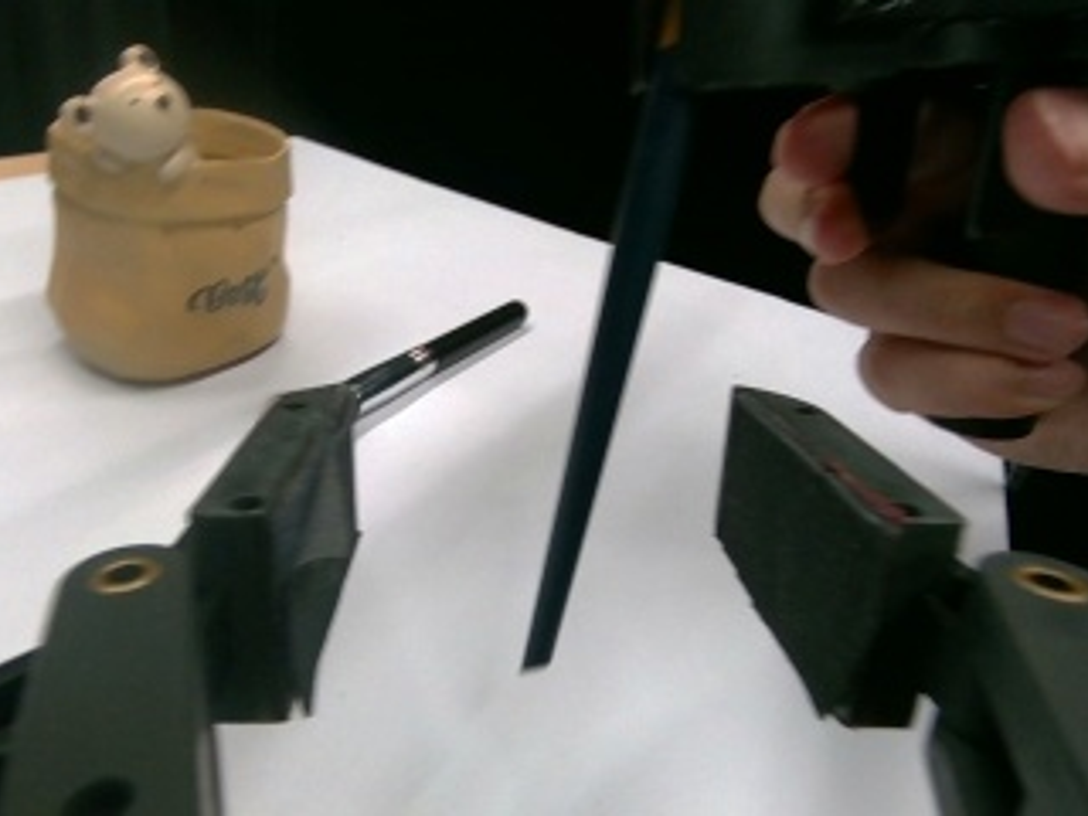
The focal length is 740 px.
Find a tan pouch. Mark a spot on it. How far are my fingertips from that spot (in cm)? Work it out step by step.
Where the fingertips would meet: at (532, 457), depth ≈ 11.4 cm
Tan pouch: at (164, 277), depth ≈ 23.7 cm
Ahead = object depth - fingertip depth = 23.7 - 11.4 = 12.3 cm
Right of the fingertips ≈ -10.8 cm
Down from the fingertips ≈ -5.0 cm
Total distance = sqrt(ahead^2 + right^2 + down^2) = sqrt(12.3^2 + (-10.8)^2 + (-5.0)^2) = 17.1 cm
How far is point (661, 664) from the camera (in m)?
0.194
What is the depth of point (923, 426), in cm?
32.8
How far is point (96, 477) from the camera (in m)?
0.218
